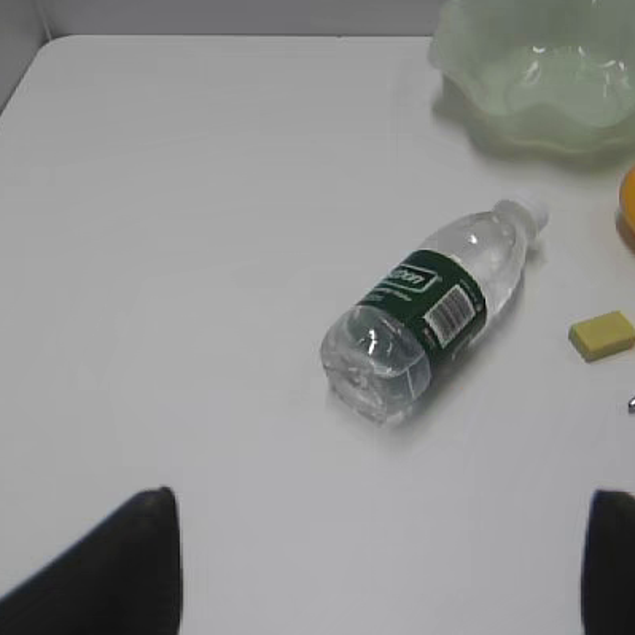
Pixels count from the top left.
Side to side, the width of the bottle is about 0.059 metres.
